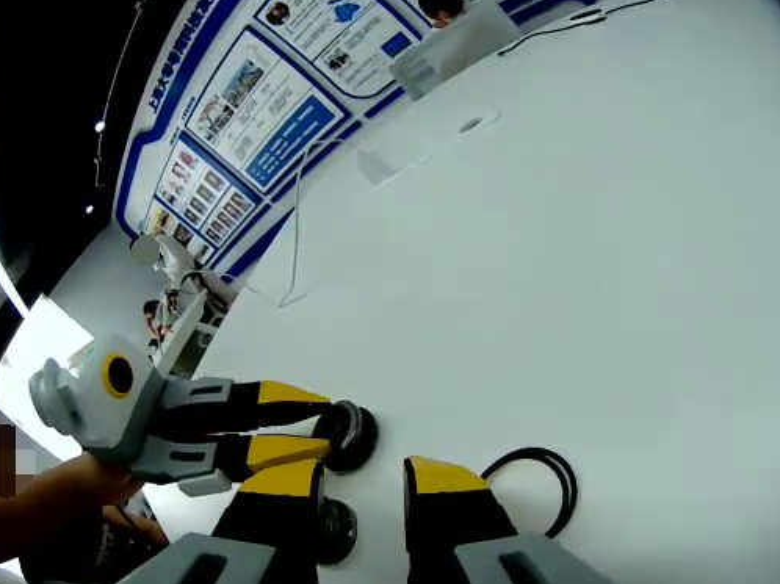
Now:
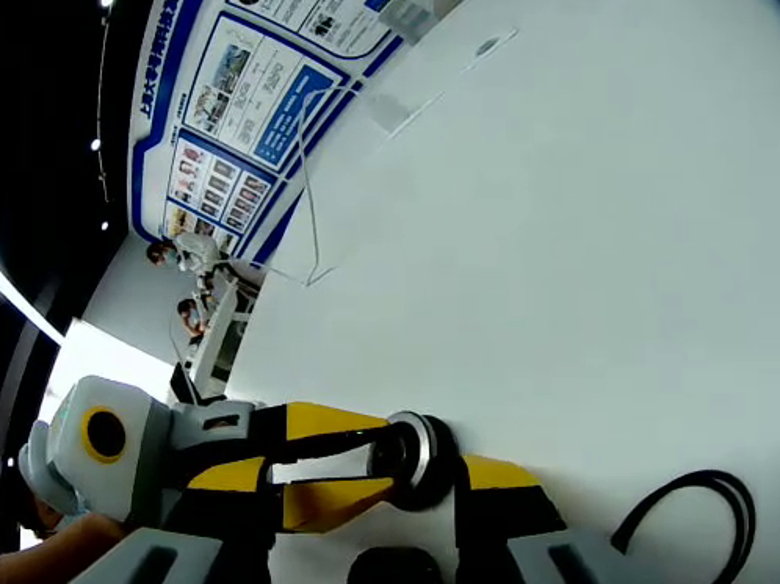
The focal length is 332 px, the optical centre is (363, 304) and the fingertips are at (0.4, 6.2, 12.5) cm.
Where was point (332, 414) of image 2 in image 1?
[294, 391]
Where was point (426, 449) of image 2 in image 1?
[354, 427]
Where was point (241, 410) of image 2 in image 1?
[224, 383]
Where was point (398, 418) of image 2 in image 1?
[339, 403]
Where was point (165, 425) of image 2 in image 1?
[159, 387]
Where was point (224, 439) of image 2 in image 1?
[208, 401]
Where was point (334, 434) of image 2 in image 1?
[292, 402]
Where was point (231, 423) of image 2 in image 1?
[214, 391]
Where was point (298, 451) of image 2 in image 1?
[265, 419]
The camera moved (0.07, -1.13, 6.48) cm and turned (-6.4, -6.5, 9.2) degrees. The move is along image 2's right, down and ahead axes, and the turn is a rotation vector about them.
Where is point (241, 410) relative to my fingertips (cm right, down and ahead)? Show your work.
In image 1: (224, 383)
Lens distortion: small
With the camera's turn undone = (224, 383) rotated by (6.4, 6.5, -9.2) degrees = (279, 360)
Parallax in y = 360 − 410 = -50 px
Pixels from centre = 360 − 304 = 56 px
Depth = (focal length × move down − pixels from centre × move ahead) / parallax = (332 × (-1.13) − 56 × 6.48) / (-50) = (-375.16 − 362.88) / (-50) = -738.04 / (-50) = 14.8 cm
Right of the camera ≈ -5.9 cm
Down from the camera ≈ 5.2 cm
Offset = (right, down, depth) − fingertips = (-5.9, 5.2, 14.8) − (0.4, 6.2, 12.5) = (-6.3, -1.0, 2.3) cm
If I closed now, would that point be between the fingertips? no
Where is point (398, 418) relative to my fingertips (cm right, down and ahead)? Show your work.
In image 1: (339, 403)
Lens distortion: small
With the camera's turn undone = (339, 403) rotated by (6.4, 6.5, -9.2) degrees = (390, 363)
Parallax in y = 363 − 418 = -55 px
Pixels from centre = 363 − 304 = 59 px
Depth = (focal length × move down − pixels from centre × move ahead) / parallax = (332 × (-1.13) − 59 × 6.48) / (-55) = (-375.16 − 382.32) / (-55) = -757.48 / (-55) = 13.8 cm
Right of the camera ≈ 1.5 cm
Down from the camera ≈ 5.0 cm
Offset = (right, down, depth) − fingertips = (1.5, 5.0, 13.8) − (0.4, 6.2, 12.5) = (1.1, -1.2, 1.3) cm
If I closed now, would that point be between the fingertips? maybe
